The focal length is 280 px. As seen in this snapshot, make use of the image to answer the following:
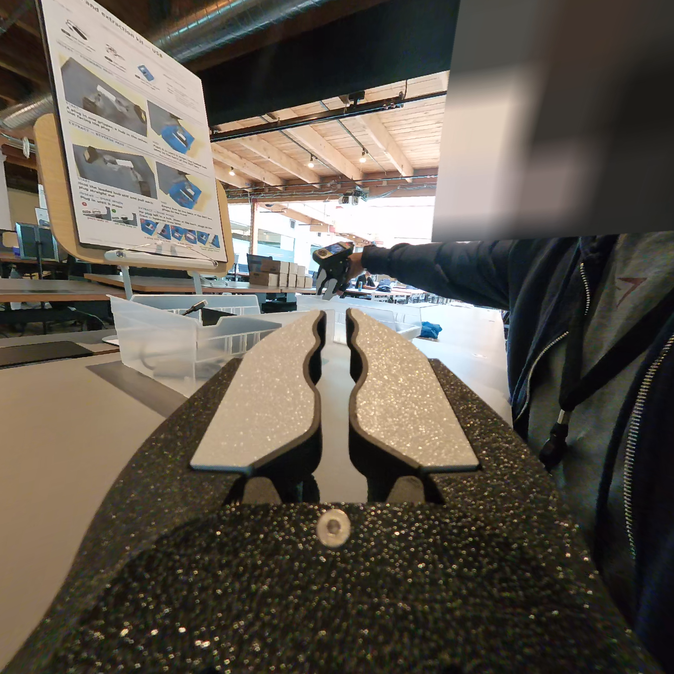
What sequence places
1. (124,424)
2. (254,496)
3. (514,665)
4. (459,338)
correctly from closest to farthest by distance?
1. (514,665)
2. (254,496)
3. (124,424)
4. (459,338)

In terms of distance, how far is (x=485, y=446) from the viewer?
6.6cm

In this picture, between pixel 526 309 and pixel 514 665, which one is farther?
pixel 526 309

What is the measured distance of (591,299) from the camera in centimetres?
24.8

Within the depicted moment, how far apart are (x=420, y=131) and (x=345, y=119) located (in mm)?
1266

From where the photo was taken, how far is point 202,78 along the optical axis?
2945mm

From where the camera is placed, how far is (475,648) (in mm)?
37

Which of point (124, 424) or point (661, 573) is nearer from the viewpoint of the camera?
point (661, 573)

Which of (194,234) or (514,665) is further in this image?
(194,234)

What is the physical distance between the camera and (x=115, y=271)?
7.813ft

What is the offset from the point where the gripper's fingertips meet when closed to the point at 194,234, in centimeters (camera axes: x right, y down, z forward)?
(-32.1, -21.9, 49.4)

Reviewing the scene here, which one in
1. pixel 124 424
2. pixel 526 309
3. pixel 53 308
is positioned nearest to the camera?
pixel 124 424

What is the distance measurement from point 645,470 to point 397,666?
0.207 meters

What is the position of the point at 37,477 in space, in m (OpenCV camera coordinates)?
(-0.214, 0.100, 0.202)

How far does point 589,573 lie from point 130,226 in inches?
27.19

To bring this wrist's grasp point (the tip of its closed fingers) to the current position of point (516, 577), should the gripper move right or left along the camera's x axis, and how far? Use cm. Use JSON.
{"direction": "right", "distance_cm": 2.8}

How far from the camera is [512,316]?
1.232 feet

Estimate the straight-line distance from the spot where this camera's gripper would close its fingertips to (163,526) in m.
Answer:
0.106

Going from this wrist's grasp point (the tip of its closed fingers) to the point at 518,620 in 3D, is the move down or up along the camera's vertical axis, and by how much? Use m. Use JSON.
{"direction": "down", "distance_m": 0.051}

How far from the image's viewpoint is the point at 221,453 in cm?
6.5

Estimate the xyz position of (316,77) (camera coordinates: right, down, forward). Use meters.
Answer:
(-0.172, -2.137, 2.332)

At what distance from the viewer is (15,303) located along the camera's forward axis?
1.789m

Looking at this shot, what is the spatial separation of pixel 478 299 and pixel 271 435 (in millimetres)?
598

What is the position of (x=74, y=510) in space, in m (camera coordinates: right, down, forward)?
(-0.166, 0.110, 0.179)

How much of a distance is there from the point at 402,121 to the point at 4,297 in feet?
17.095

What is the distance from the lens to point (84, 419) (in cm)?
27.7
